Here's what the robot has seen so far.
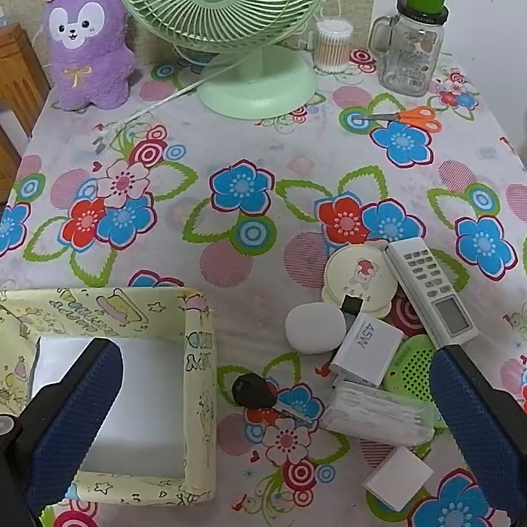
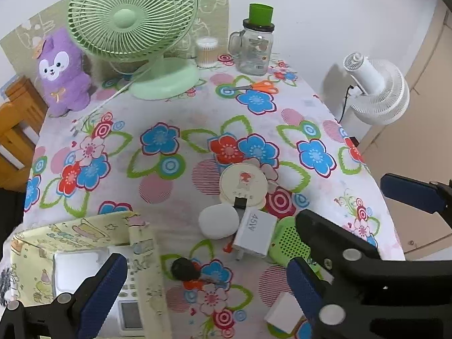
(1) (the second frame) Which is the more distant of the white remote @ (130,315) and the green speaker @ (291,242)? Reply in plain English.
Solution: The green speaker.
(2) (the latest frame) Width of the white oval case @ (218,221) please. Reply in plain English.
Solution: 56 millimeters, roughly.
